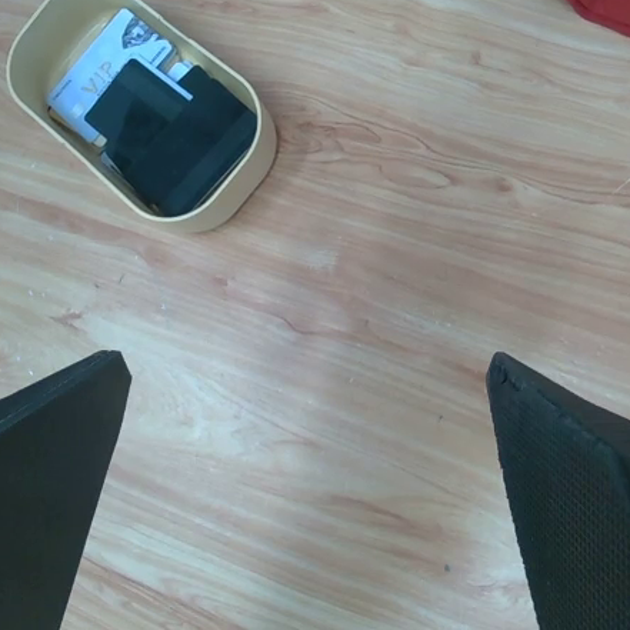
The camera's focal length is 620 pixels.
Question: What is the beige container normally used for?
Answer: It is normally used for holding or storing small items.

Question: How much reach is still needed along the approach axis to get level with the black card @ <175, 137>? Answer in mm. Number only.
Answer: 246

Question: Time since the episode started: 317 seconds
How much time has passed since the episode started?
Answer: 317 seconds have passed since the episode started.

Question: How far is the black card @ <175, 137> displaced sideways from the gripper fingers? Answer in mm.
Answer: 92 left

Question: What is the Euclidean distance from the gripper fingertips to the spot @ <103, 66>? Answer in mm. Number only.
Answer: 351

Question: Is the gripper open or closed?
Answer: It's open.

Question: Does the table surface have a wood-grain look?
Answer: Yes, it does.

